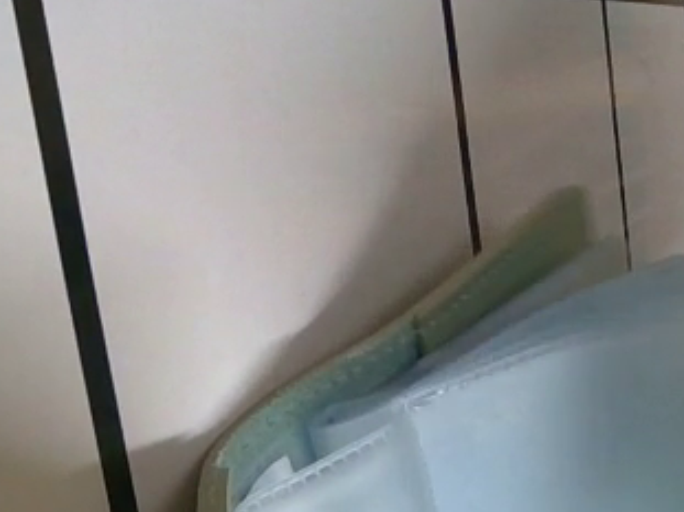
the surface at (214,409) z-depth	10.8 cm
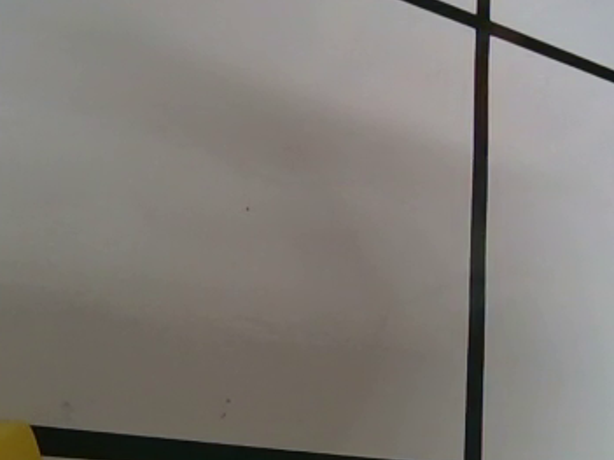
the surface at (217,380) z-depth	11.5 cm
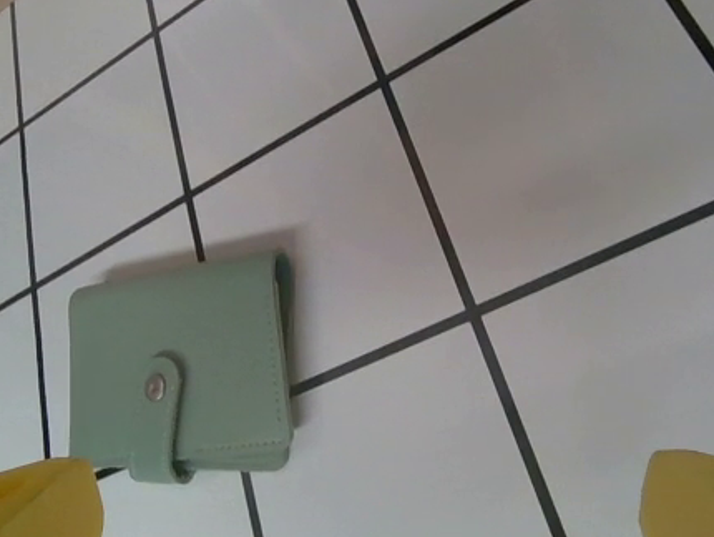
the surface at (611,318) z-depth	19.7 cm
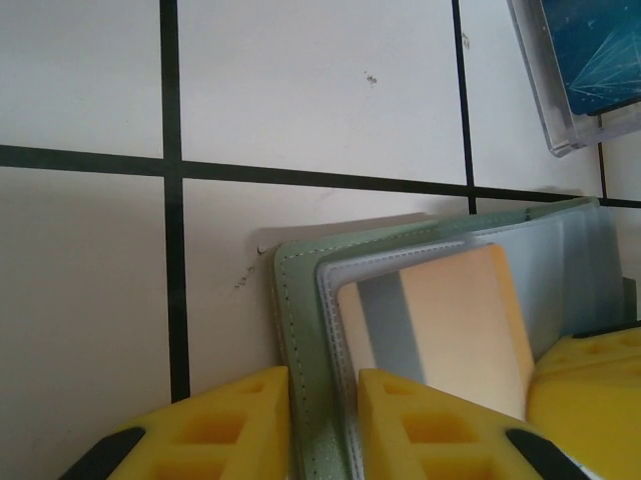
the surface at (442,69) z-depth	13.6 cm
